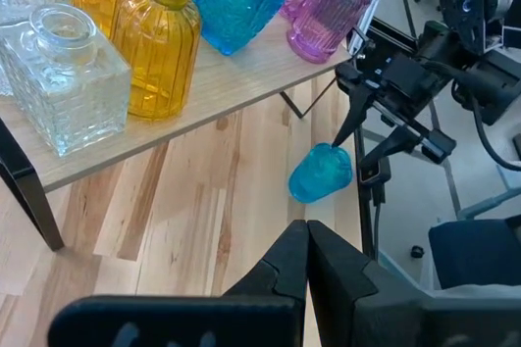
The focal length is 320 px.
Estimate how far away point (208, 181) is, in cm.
42.7
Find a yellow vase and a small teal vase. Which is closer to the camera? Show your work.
Yellow vase: at (155, 35), depth ≈ 20.2 cm
Small teal vase: at (321, 176), depth ≈ 43.5 cm
Depths: 20.2 < 43.5
Closer: yellow vase
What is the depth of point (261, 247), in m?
0.421
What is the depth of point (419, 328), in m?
0.038
